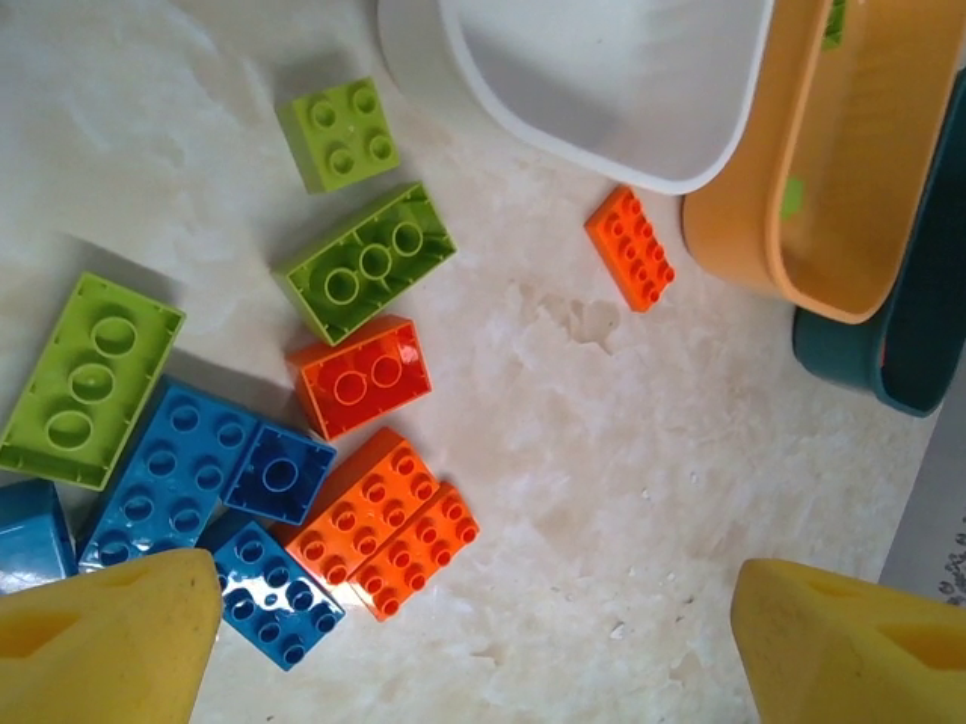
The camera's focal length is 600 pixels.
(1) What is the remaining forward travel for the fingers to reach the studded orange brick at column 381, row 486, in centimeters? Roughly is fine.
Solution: 13 centimetres.
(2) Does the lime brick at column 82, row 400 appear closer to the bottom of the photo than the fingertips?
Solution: No.
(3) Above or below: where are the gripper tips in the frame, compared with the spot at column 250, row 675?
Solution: Above.
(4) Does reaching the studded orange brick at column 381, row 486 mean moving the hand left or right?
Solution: Left.
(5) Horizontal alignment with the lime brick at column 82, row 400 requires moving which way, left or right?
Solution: Left.
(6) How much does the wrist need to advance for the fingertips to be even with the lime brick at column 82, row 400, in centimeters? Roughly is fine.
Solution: 9 centimetres.
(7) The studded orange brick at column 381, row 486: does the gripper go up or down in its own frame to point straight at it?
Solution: Down.
